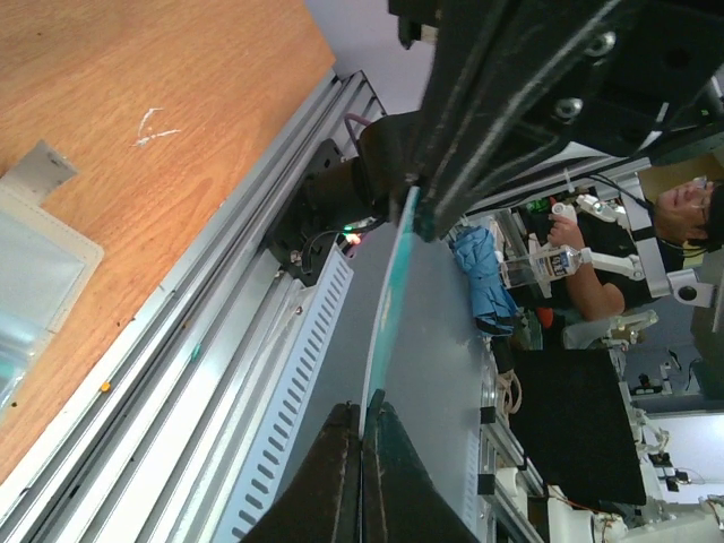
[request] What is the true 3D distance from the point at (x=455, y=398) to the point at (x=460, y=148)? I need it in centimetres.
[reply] 61.3
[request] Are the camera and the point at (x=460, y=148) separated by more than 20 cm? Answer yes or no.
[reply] no
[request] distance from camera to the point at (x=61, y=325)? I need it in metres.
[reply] 0.236
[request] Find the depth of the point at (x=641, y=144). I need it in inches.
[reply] 5.5
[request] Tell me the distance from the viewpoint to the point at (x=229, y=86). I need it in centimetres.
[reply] 41.4
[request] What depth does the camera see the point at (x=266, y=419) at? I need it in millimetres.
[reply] 344
